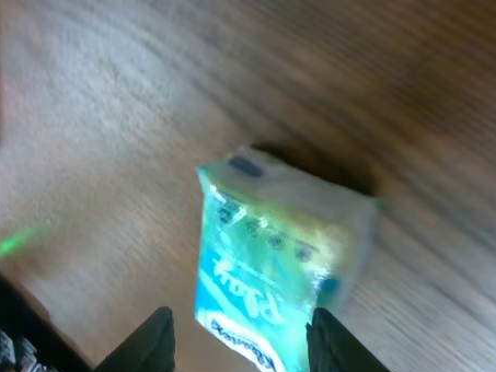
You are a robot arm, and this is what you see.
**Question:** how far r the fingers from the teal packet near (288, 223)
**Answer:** ~31 millimeters

